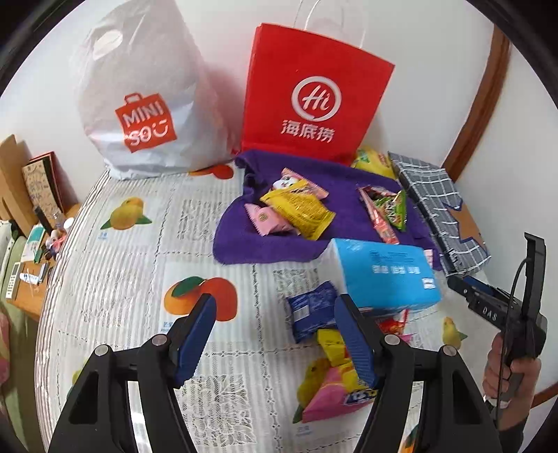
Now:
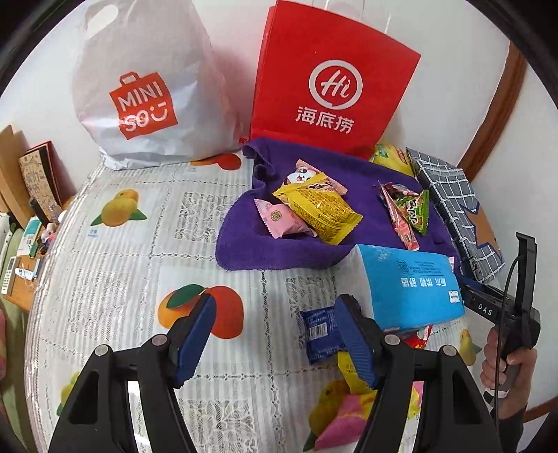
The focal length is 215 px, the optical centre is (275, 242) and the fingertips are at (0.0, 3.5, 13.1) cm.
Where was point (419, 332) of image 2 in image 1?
[395, 316]
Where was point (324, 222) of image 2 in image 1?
[303, 221]
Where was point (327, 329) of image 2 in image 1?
[309, 310]
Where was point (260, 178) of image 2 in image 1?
[250, 186]
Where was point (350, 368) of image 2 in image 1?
[329, 342]
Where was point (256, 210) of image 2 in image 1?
[246, 213]
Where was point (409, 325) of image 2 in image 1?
[382, 307]
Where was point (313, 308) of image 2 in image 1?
[297, 294]
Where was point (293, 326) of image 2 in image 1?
[280, 310]
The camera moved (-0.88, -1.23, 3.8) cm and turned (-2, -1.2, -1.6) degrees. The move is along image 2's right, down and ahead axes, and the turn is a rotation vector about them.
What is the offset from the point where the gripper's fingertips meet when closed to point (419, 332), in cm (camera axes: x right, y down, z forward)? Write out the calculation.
Same point in image 1: (395, 316)
Lens distortion: too large to triangulate
Depth by eye ≈ 17.1 cm
Right of the camera ≈ 15.0 cm
Down from the camera ≈ 9.4 cm
From the fingertips = (right, down, depth) - fingertips = (15.0, 9.4, 17.1) - (0.0, 3.5, 13.1) = (15.0, 5.9, 4.0) cm
Between the fingers? no
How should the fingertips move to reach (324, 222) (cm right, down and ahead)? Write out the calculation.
Same point in image 1: (303, 221)
Lens distortion: small
Without the rotation = (303, 221) rotated by (2, 1.2, 1.6) degrees = (308, 214)
Shift in x = 308 - 324 = -16 px
Pixels from centre = 308 - 275 = 33 px
Depth = (focal length × move right - pixels from centre × move ahead) / shift = (215 × (-0.88) - 33 × 3.8) / (-16) = (-189.2 - 125.4) / (-16) = -314.6 / (-16) = 19.7 cm
Right of the camera = (x - centre x) × depth / focal length = (324 - 275) × 19.7 / 215 = 4.5 cm
Down from the camera = (y - centre y) × depth / focal length = (222 - 242) × 19.7 / 215 = -1.8 cm
From the fingertips = (right, down, depth) - fingertips = (4.5, -1.8, 19.7) - (0.0, 3.5, 13.1) = (4.5, -5.3, 6.6) cm
Between the fingers? no
